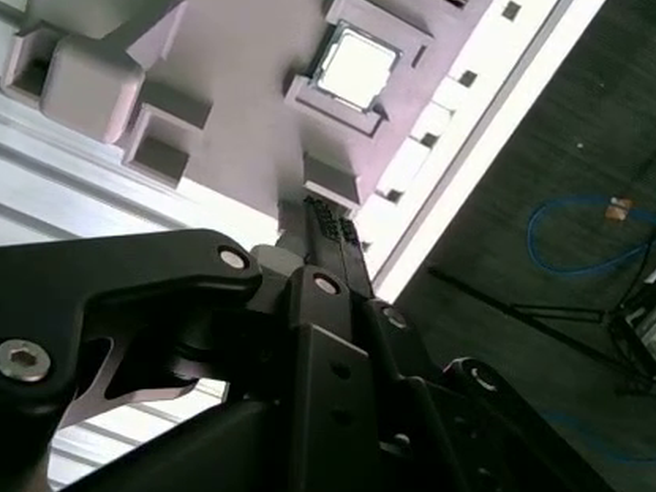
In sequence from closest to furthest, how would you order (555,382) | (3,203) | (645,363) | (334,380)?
(334,380)
(3,203)
(645,363)
(555,382)

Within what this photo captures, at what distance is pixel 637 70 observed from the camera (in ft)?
4.01

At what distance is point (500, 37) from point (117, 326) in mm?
314

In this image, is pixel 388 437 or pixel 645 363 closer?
pixel 388 437

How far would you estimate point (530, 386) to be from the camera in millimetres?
1590

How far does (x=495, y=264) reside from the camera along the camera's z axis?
1.42 meters

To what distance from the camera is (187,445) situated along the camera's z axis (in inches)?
2.95

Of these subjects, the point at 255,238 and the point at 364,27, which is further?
the point at 255,238

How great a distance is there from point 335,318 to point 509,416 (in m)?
0.04

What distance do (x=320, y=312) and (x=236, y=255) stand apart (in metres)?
0.02

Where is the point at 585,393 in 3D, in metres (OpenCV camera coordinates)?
(0.644, 0.371, 1.604)

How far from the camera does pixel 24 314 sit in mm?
77

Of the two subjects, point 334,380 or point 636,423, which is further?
point 636,423

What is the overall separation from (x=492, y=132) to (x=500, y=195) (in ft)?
3.26

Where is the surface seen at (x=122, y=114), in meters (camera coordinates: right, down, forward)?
(-0.072, -0.046, 0.217)

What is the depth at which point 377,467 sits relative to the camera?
8.0 centimetres

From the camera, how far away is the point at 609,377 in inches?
62.15

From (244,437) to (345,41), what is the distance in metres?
0.28

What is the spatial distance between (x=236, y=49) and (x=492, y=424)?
10.99 inches

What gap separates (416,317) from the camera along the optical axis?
148.0 cm

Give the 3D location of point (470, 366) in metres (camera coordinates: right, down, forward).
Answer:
(0.028, 0.024, 0.127)

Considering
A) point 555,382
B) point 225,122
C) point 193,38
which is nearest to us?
point 193,38

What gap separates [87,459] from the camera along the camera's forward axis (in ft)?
1.62
